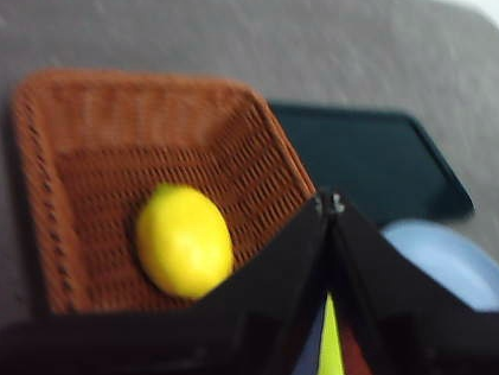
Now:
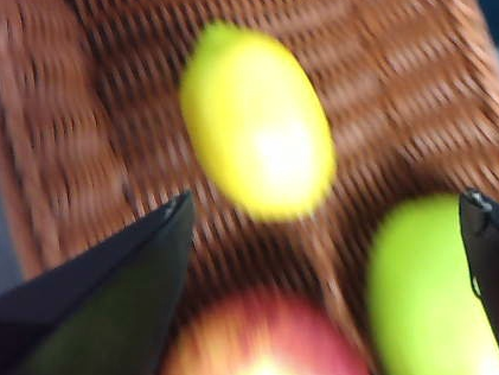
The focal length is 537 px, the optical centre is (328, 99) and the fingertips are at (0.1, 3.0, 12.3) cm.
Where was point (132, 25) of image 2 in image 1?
[101, 199]
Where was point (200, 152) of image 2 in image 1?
[152, 250]
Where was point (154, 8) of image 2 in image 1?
[116, 191]
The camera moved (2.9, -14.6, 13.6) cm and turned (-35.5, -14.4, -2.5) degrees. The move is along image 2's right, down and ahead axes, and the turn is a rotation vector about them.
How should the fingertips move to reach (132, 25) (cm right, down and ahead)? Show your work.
Same point in image 1: (101, 199)
Lens distortion: small
Corrected for the turn = (101, 199) rotated by (35.5, 14.4, 2.5) degrees = (242, -155)
Shift in y = -155 - 25 = -180 px
Pixels from centre = -155 - 99 = -254 px
Depth = (focal length * move down - pixels from centre * move ahead) / shift = (537 * (-14.6) - (-254) * 13.6) / (-180) = (-7840.2 - (-3454.4)) / (-180) = -4385.8 / (-180) = 24.4 cm
Right of the camera = (x - centre x) * depth / focal length = (132 - 328) * 24.4 / 537 = -8.9 cm
Down from the camera = (y - centre y) * depth / focal length = (25 - 99) * 24.4 / 537 = -3.4 cm
Offset = (right, down, depth) - fingertips = (-8.9, -3.4, 24.4) - (0.1, 3.0, 12.3) = (-9.0, -6.4, 12.1) cm
Between the fingers? no
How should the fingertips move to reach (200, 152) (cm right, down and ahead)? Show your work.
Same point in image 1: (152, 250)
Lens distortion: small
Corrected for the turn = (152, 250) rotated by (35.5, 14.4, 2.5) degrees = (295, -100)
Shift in y = -100 - 152 = -252 px
Pixels from centre = -100 - 99 = -199 px
Depth = (focal length * move down - pixels from centre * move ahead) / shift = (537 * (-14.6) - (-199) * 13.6) / (-252) = (-7840.2 - (-2706.4)) / (-252) = -5133.8 / (-252) = 20.4 cm
Right of the camera = (x - centre x) * depth / focal length = (200 - 328) * 20.4 / 537 = -4.9 cm
Down from the camera = (y - centre y) * depth / focal length = (152 - 99) * 20.4 / 537 = 2.0 cm
Offset = (right, down, depth) - fingertips = (-4.9, 2.0, 20.4) - (0.1, 3.0, 12.3) = (-5.0, -1.0, 8.1) cm
Between the fingers? no
